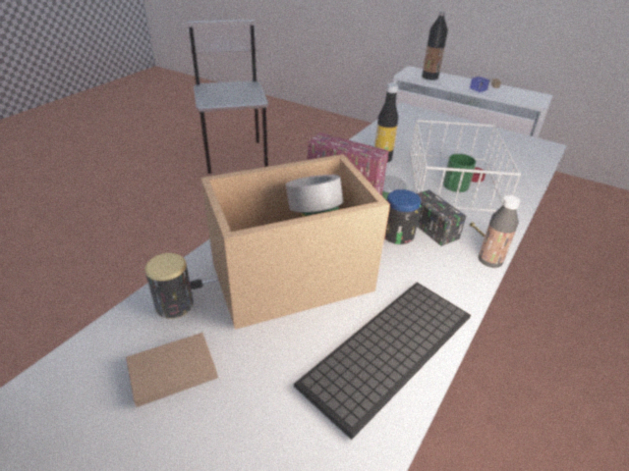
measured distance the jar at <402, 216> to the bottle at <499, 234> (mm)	208
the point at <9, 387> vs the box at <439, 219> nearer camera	point at <9, 387>
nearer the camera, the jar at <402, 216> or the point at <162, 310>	point at <162, 310>
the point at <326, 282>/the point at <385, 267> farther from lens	point at <385, 267>
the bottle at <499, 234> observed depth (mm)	968
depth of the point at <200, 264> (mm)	1003
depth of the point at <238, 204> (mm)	922
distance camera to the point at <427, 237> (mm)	1104
